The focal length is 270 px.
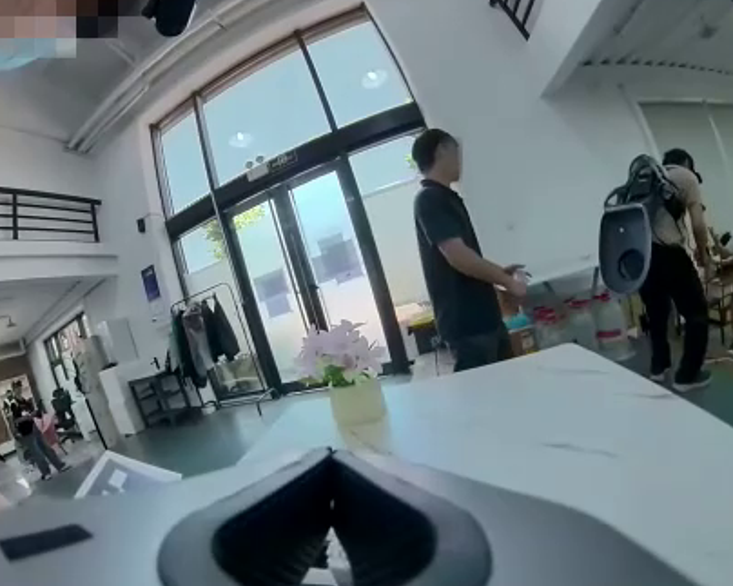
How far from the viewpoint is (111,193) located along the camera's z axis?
3.046 m

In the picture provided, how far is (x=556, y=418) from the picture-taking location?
0.320 m

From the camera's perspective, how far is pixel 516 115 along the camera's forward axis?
2227mm

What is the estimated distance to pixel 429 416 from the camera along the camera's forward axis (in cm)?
43.9

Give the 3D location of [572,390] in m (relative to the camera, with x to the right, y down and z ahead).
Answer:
(0.327, 0.145, 0.366)

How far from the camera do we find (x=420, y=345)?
2525mm

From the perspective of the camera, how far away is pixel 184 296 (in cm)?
320.5

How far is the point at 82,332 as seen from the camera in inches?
134.38

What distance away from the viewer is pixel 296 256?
3.020 m

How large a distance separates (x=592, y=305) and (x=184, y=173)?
4681mm

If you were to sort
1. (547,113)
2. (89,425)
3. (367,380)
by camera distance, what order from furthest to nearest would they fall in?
(89,425) > (547,113) > (367,380)

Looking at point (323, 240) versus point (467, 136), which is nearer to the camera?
point (467, 136)

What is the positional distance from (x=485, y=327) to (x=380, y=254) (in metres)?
1.868

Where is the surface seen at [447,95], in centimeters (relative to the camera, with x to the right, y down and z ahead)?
(80.2, -190.8, 235.6)

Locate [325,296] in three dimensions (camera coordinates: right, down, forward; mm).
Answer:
(-452, 37, 3011)

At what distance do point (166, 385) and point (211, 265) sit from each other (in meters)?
1.741

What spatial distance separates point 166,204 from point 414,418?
4.251 metres

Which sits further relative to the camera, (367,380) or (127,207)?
(127,207)

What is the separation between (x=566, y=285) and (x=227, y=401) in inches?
158.06

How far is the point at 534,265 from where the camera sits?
228.2cm

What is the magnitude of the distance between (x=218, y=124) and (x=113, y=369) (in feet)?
11.859

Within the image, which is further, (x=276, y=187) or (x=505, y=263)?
(x=276, y=187)

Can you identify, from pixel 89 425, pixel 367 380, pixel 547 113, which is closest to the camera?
pixel 367 380
